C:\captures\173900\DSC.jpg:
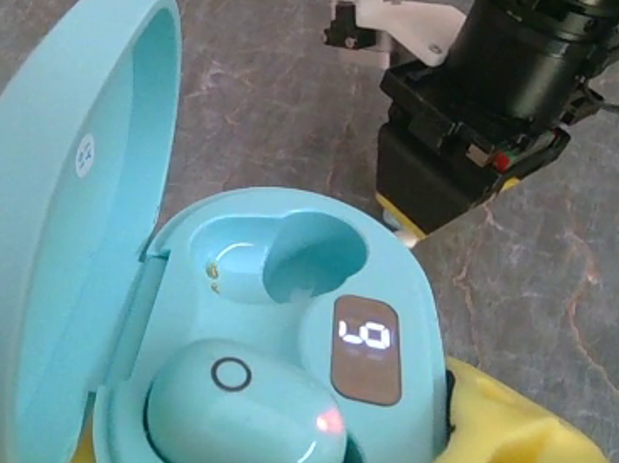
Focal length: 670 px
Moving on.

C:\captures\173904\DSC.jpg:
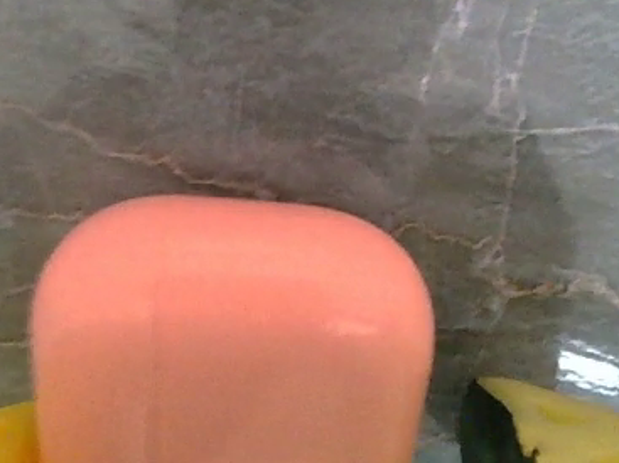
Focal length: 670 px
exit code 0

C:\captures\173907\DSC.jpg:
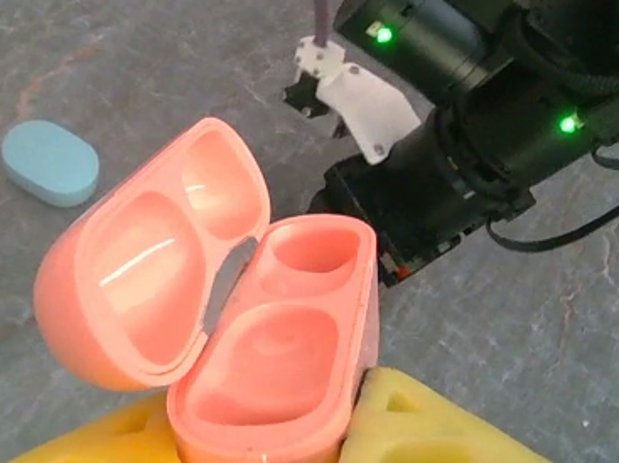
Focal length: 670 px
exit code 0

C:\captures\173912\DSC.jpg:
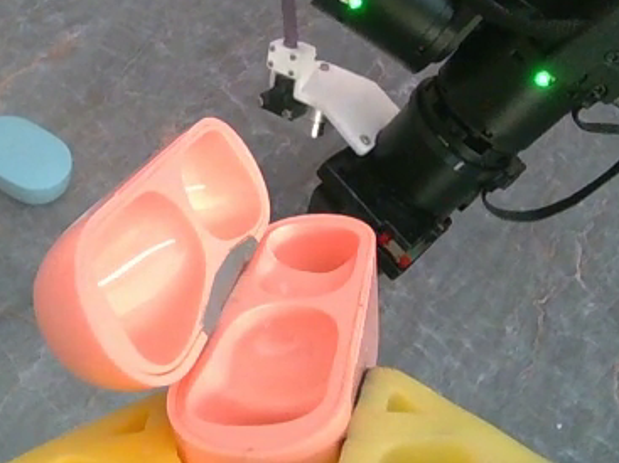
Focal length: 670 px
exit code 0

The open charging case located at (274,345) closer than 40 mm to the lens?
no
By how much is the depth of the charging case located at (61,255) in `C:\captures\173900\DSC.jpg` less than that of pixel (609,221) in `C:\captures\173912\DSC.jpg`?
463 mm
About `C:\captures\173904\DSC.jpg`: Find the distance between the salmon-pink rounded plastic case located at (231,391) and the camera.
roughly 68 mm
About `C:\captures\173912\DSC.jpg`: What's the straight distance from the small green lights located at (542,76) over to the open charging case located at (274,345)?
roughly 228 mm
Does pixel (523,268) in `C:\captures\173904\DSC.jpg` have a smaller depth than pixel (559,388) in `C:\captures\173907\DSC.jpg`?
yes
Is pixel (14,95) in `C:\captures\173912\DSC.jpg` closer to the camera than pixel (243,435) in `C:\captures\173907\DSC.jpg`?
no
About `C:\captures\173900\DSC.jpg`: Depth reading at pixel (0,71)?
roughly 376 mm
